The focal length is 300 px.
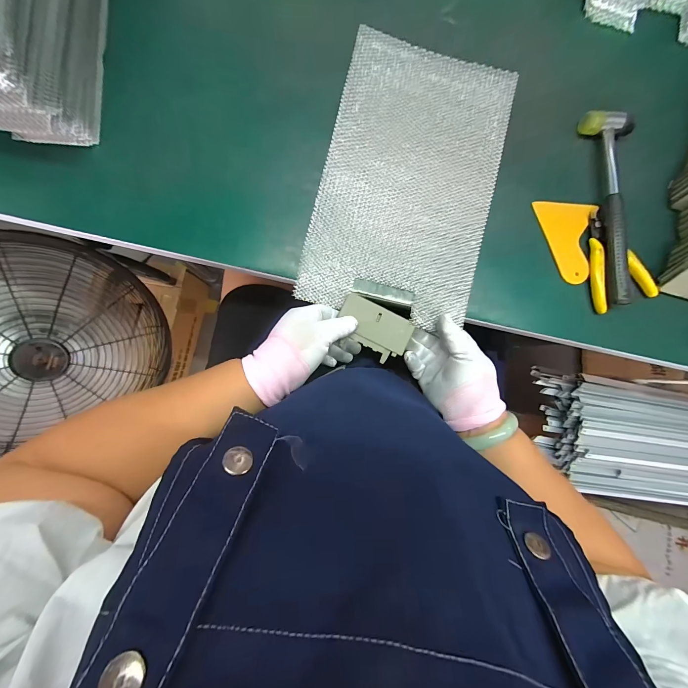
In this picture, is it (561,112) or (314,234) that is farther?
(561,112)

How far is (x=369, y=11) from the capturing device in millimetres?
457

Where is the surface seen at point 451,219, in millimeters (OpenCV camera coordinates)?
(129, -148, 362)

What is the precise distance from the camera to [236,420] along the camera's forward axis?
0.163 metres

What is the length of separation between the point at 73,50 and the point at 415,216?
0.394m

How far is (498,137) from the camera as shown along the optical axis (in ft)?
1.194

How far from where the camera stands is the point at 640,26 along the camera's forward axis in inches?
15.67

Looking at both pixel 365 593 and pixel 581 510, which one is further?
pixel 581 510

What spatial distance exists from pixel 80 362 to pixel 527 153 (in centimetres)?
86.2

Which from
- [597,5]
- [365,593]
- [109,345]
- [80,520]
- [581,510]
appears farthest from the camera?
[109,345]

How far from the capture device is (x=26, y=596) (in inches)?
5.34

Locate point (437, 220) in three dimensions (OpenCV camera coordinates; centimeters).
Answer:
(11.1, -14.7, 36.0)

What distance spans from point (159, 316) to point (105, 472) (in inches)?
24.98

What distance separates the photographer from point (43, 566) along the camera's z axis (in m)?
0.145

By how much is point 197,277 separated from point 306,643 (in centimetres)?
97.0

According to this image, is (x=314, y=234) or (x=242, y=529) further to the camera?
(x=314, y=234)

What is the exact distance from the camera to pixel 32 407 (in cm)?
56.8

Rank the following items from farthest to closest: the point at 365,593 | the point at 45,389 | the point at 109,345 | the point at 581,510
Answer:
the point at 109,345
the point at 45,389
the point at 581,510
the point at 365,593

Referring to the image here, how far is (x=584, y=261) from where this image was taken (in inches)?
14.59

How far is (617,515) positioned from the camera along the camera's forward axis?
0.692 m

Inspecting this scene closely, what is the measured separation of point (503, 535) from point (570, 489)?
18.5 cm

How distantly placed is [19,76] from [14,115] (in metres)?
0.042

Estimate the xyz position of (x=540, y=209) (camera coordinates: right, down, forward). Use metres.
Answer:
(0.238, -0.163, 0.367)
